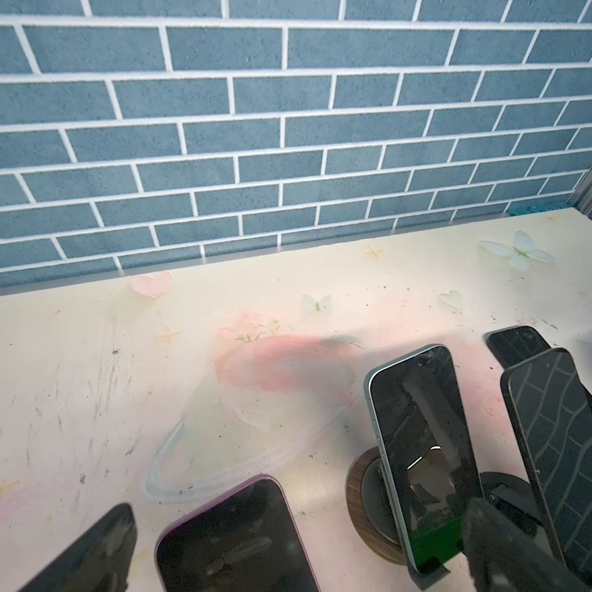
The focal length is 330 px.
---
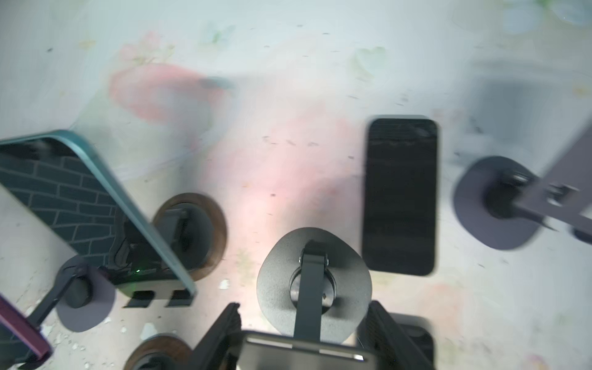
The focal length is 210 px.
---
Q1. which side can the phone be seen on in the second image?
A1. right

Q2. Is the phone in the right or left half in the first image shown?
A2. right

